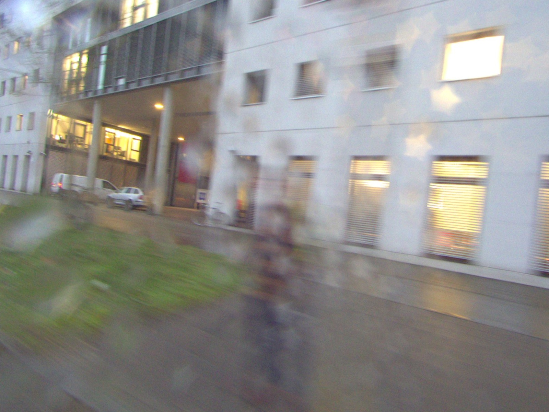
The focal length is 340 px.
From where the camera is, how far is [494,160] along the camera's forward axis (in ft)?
29.5

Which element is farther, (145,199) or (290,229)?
(145,199)

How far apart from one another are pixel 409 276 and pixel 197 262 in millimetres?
4978

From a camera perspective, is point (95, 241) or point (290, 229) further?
point (95, 241)

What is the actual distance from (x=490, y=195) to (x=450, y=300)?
460 cm

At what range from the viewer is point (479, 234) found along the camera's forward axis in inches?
356

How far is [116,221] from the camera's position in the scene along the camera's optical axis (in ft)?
43.5

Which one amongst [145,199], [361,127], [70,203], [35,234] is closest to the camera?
[361,127]

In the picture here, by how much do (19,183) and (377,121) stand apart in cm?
3549

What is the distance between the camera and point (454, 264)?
30.7ft

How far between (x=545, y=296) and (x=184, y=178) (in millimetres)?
37393

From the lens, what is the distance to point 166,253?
23.1 ft

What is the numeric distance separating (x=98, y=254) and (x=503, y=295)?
26.9ft

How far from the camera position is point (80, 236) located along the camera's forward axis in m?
8.61

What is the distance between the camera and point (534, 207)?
27.5 ft

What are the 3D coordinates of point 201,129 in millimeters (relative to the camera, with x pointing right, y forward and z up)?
(-6274, 29874, 6368)

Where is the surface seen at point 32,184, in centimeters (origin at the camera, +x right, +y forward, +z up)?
(-1936, 2793, 164)

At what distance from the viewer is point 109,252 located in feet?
22.2

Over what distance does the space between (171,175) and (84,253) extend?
33.8 meters

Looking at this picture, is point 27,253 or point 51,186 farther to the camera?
point 51,186

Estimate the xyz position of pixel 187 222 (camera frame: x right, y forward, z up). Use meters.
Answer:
(-3.91, 15.34, -0.75)

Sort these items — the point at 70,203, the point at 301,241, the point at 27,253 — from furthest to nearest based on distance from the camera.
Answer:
the point at 70,203 > the point at 27,253 > the point at 301,241

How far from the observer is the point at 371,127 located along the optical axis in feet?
7.06
